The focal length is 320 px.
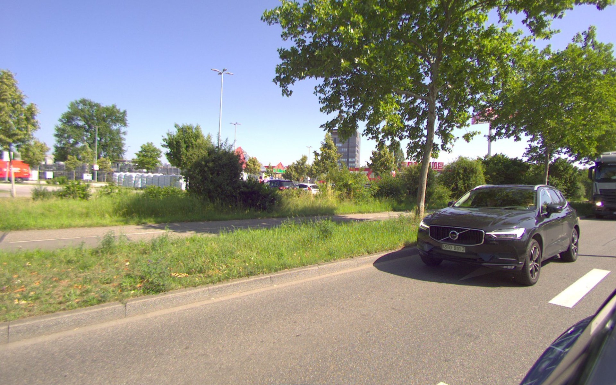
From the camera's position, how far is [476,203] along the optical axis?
7608mm

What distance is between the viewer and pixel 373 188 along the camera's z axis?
22792mm

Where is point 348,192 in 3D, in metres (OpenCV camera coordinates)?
(2.88, 0.19, 20.31)

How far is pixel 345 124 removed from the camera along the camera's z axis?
12.2 meters

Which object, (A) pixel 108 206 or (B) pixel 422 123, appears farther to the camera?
(B) pixel 422 123

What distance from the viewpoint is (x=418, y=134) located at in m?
13.6

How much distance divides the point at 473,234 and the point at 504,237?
470 millimetres

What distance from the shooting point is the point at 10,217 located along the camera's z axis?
9.28 meters

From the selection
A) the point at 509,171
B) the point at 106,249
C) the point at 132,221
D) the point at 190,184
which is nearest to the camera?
the point at 106,249

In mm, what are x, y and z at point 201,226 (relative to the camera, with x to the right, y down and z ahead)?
(-3535, 1242, 10983)

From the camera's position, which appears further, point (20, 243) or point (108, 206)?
point (108, 206)

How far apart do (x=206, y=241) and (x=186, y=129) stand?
29.8m

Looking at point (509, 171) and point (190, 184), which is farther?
point (509, 171)

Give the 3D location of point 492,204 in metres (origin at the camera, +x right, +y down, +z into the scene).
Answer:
(4.27, 0.34, 7.21)

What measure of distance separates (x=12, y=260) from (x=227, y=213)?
28.8 ft

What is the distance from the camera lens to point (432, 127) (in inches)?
427

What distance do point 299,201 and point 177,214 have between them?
21.7 ft

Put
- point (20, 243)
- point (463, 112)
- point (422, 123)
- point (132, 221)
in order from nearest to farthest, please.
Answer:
point (20, 243) → point (132, 221) → point (463, 112) → point (422, 123)

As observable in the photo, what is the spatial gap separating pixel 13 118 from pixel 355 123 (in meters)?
17.2

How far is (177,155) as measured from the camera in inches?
1315

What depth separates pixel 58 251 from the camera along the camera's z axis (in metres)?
6.27

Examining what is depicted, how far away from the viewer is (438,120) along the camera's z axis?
13063 millimetres

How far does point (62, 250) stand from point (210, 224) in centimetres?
542
